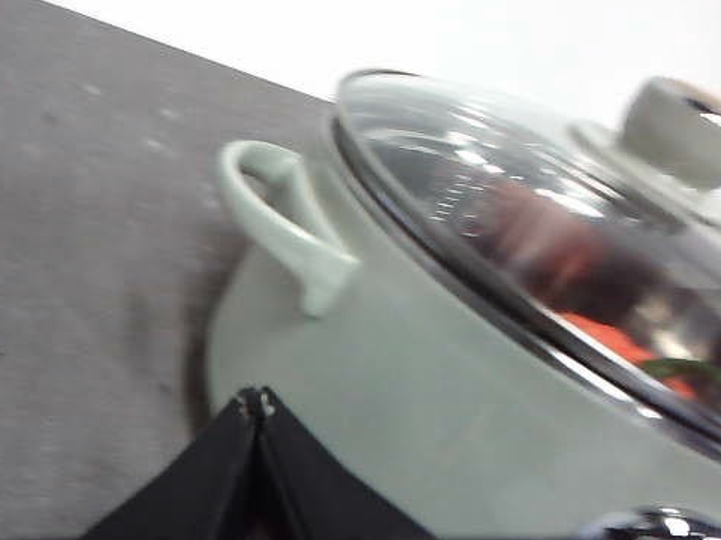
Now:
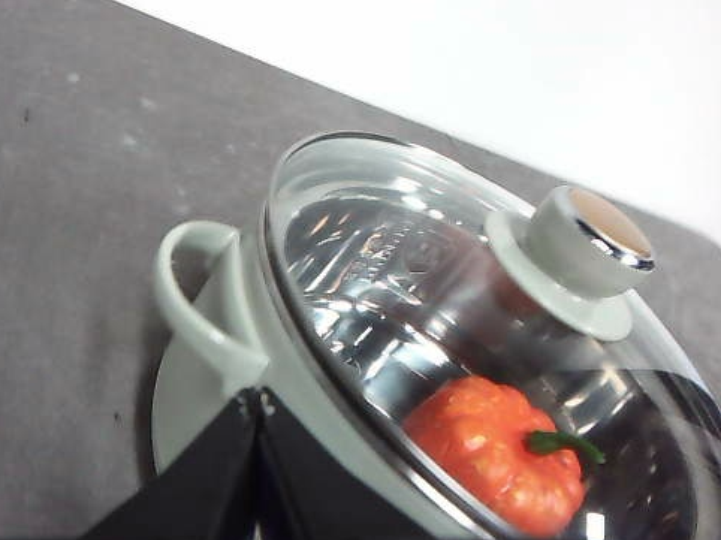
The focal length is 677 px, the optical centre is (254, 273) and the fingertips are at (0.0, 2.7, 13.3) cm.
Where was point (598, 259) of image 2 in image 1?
[712, 135]
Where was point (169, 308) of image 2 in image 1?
[245, 210]
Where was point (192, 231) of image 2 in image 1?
[251, 150]
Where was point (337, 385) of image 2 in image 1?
[455, 271]
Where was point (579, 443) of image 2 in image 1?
[700, 367]
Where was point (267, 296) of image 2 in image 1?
[349, 198]
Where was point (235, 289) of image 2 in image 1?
[308, 201]
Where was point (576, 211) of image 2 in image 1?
[680, 91]
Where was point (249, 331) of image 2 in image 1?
[332, 236]
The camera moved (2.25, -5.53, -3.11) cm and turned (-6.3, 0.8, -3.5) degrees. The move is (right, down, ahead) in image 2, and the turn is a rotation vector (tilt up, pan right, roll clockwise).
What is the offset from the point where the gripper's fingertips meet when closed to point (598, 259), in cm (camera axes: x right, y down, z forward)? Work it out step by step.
In image 1: (712, 135)
Lens distortion: small
Without the rotation = (712, 135) rotated by (6.3, -0.8, 3.5) degrees = (720, 86)
Disparity in y = 86 − 259 = -173 px
Pixels from centre = 86 − 273 = -187 px
Depth = (focal length × move down − pixels from centre × move ahead) ÷ disparity = (677 × (-5.53) − (-187) × (-3.11)) ÷ (-173) = (-3743.81 − 581.57) ÷ (-173) = -4325.38 ÷ (-173) = 25.0 cm
Right of the camera = (x − centre x) × depth ÷ focal length = (598 − 254) × 25.0 ÷ 677 = 12.7 cm
Down from the camera = (y − centre y) × depth ÷ focal length = (259 − 273) × 25.0 ÷ 677 = -0.5 cm
Offset = (right, down, depth) − fingertips = (12.7, -0.5, 25.0) − (0.0, 2.7, 13.3) = (12.7, -3.2, 11.7) cm
Would the fingertips close on that exact spot? no
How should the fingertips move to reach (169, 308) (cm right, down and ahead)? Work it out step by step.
In image 1: (245, 210)
Lens distortion: small
Without the rotation = (245, 210) rotated by (6.3, -0.8, 3.5) degrees = (242, 133)
Disparity in y = 133 − 308 = -175 px
Pixels from centre = 133 − 273 = -140 px
Depth = (focal length × move down − pixels from centre × move ahead) ÷ disparity = (677 × (-5.53) − (-140) × (-3.11)) ÷ (-175) = (-3743.81 − 435.4) ÷ (-175) = -4179.21 ÷ (-175) = 23.9 cm
Right of the camera = (x − centre x) × depth ÷ focal length = (169 − 254) × 23.9 ÷ 677 = -3.0 cm
Down from the camera = (y − centre y) × depth ÷ focal length = (308 − 273) × 23.9 ÷ 677 = 1.2 cm
Offset = (right, down, depth) − fingertips = (-3.0, 1.2, 23.9) − (0.0, 2.7, 13.3) = (-3.0, -1.5, 10.6) cm
Would the fingertips close on that exact spot? no
